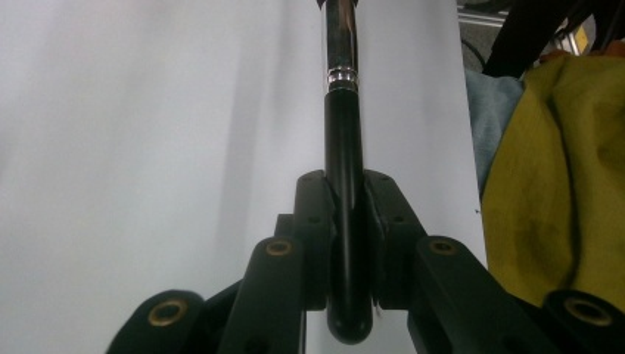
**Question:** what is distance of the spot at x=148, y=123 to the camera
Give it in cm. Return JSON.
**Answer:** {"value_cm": 17}

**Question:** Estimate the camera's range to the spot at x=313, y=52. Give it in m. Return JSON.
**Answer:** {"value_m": 0.20}

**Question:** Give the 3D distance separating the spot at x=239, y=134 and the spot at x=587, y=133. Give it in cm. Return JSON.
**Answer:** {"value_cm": 25}

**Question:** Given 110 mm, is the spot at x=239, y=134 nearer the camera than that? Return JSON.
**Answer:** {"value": false}

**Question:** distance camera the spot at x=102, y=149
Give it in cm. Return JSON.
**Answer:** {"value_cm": 16}

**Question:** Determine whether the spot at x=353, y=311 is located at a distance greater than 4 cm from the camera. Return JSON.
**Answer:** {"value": true}

